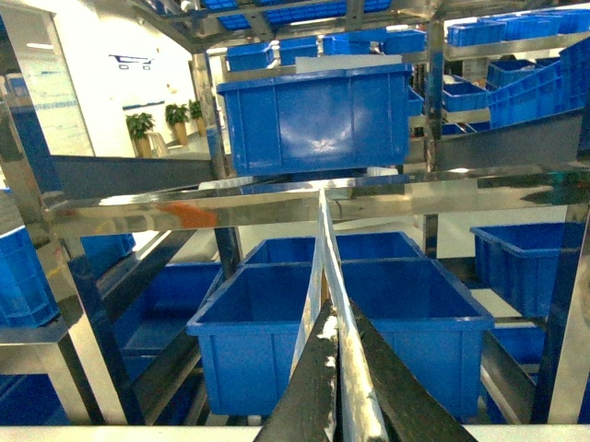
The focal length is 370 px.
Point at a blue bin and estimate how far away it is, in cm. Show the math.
Position in the image: (330, 120)
Edges: (229, 130), (407, 113)
Size in the image = √((407 - 229)² + (130 - 113)²) = 179 px
True size ≈ 32.4 cm
Depth = focal length · true size / size in the image = 370 · 32.4 / 179 = 67.0 cm
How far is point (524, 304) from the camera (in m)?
0.885
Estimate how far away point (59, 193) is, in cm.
45.5
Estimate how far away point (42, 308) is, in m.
0.575
